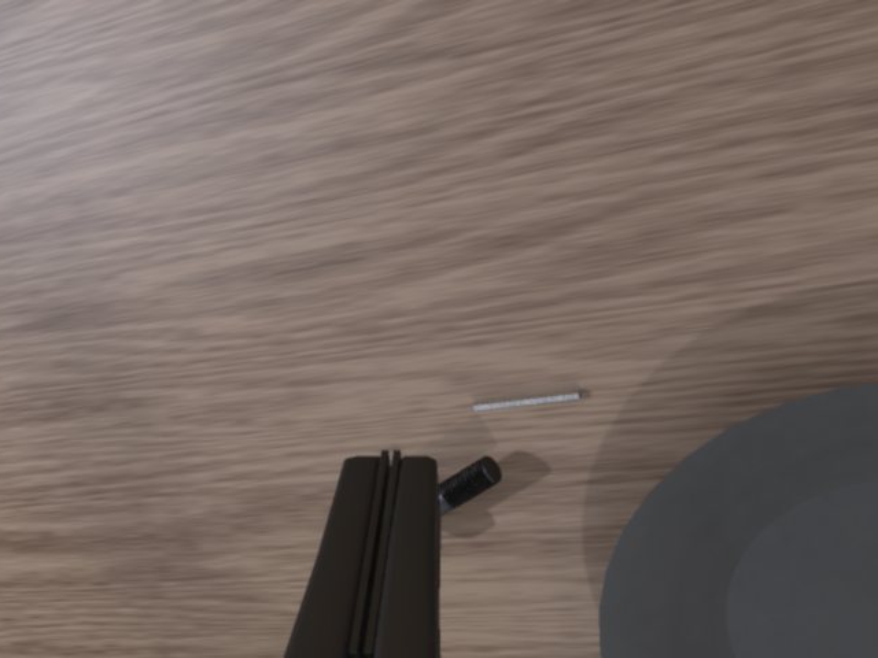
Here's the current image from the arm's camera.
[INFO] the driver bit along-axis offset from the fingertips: 11.6 cm
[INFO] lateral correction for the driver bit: right 2.2 cm
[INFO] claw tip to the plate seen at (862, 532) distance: 18.6 cm
